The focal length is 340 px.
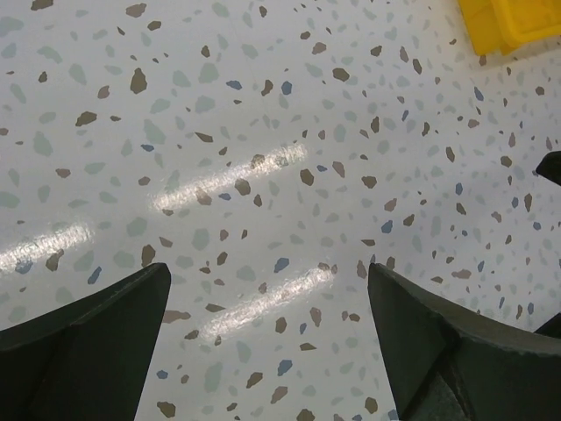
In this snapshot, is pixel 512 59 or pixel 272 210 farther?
pixel 512 59

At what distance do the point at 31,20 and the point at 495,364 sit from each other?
0.40 m

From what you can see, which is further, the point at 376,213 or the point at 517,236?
the point at 517,236

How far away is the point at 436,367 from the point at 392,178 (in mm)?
341

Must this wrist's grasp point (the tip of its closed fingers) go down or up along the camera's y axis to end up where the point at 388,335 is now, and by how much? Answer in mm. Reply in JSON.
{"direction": "down", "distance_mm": 18}

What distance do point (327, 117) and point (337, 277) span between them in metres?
0.18

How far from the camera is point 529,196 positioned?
47.5cm

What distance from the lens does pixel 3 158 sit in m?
0.28

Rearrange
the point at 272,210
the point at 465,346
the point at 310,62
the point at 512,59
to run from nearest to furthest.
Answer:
the point at 465,346, the point at 272,210, the point at 310,62, the point at 512,59

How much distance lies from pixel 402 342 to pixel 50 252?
0.30 metres

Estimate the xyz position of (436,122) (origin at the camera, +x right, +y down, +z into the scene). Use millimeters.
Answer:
(190, -116, 431)

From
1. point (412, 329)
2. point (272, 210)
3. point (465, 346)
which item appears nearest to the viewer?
point (465, 346)

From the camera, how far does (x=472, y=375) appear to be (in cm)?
6.8

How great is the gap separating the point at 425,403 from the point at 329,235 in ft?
0.93

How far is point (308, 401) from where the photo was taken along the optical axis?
348mm

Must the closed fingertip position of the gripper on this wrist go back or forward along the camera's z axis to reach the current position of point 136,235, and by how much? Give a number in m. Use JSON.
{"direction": "forward", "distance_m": 0.160}

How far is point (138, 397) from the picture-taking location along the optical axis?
117mm

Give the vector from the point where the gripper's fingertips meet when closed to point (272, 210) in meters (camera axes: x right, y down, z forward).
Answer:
(-0.006, -0.027, 0.203)

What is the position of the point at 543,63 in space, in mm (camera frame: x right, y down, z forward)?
(387, -225, 508)

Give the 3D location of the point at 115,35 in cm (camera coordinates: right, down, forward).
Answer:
(-15.9, -16.6, 31.5)

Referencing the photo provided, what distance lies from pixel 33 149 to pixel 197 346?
0.733 feet

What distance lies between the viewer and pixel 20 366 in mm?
64

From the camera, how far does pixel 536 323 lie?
46.1cm

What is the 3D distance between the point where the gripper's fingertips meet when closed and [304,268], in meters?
0.21

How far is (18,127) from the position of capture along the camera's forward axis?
285mm

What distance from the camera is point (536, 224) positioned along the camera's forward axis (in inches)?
18.72

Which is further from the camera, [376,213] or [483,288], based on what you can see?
[483,288]
